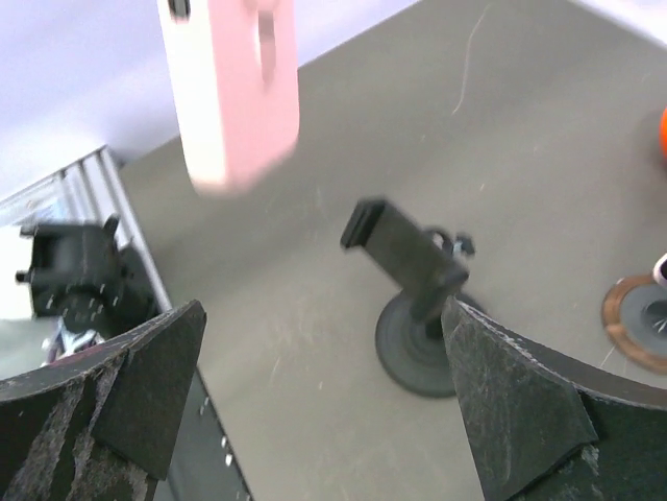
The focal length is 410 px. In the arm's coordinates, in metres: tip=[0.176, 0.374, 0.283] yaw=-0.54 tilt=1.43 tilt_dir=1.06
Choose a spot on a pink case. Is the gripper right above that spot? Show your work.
Pink case: at (232, 49)
Going straight down, the gripper lands at: (375, 428)
Error right in the picture ≈ -0.010 m
Error up in the picture ≈ 0.038 m
Picture right, in the arm's axes = (cos(yaw), sin(yaw)) = (cos(-0.54), sin(-0.54)) = (0.858, -0.514)
Picture up, in the arm's axes = (-sin(yaw), cos(yaw)) = (0.514, 0.858)
Move = error right · picture right + error up · picture up = -0.010 · (0.858, -0.514) + 0.038 · (0.514, 0.858) = (0.011, 0.038) m
Target = tip + move = (0.176, 0.374) + (0.011, 0.038) = (0.187, 0.412) m
Distance to move = √(0.011² + 0.038²) = 0.040 m
Lined up (within 0.02 m)? 0.040 ≥ 0.02, so no
